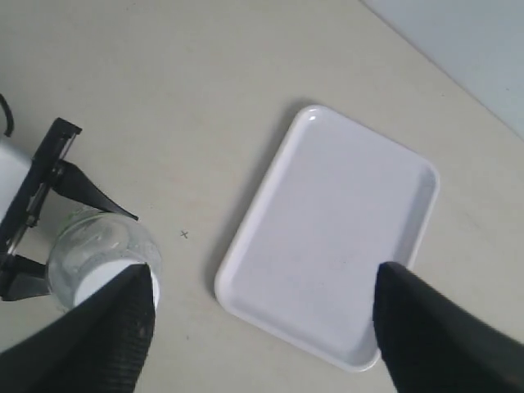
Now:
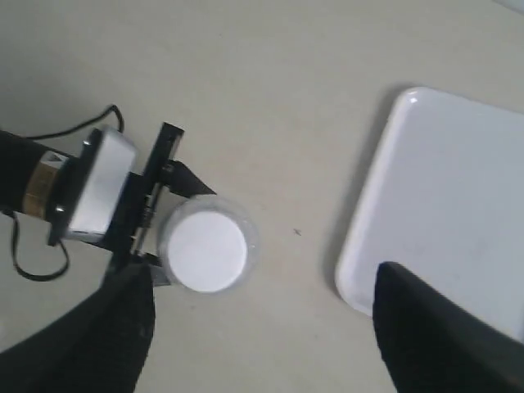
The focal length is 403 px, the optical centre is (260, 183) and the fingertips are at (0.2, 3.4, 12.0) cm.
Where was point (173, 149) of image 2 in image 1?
[65, 148]
